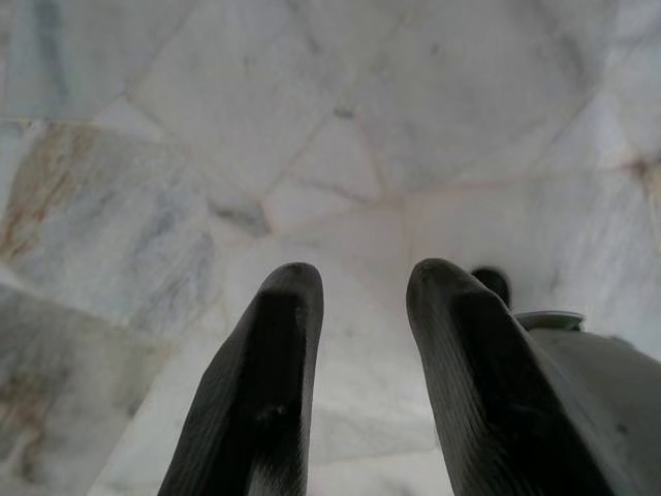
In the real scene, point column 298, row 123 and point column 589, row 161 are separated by 18.5 inches, point to point.
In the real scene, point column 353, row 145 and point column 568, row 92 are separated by 13.8 inches, point to point.
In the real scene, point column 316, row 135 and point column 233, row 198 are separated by 7.0 inches, point to point.
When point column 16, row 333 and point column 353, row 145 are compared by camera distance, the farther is point column 16, row 333.
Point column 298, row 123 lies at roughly 28.2 inches from the camera.
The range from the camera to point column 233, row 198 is 28.6 inches.
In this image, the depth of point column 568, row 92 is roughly 26.0 inches.
